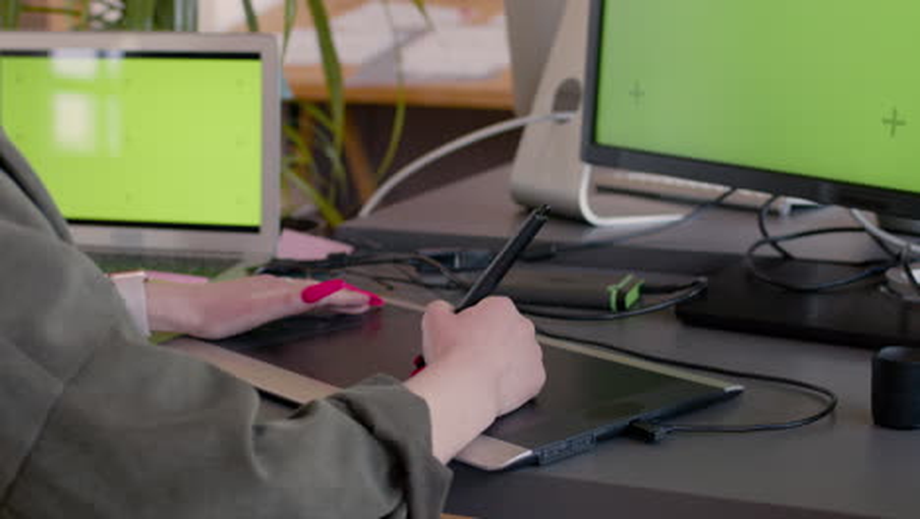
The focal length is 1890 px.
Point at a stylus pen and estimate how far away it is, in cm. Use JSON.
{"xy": [500, 266], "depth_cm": 136.3}
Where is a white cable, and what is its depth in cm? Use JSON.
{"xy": [451, 150], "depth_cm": 200.7}
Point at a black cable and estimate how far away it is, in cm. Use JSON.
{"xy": [718, 370], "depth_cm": 136.0}
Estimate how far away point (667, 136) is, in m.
1.67
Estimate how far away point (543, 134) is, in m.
1.96
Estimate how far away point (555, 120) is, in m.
1.95
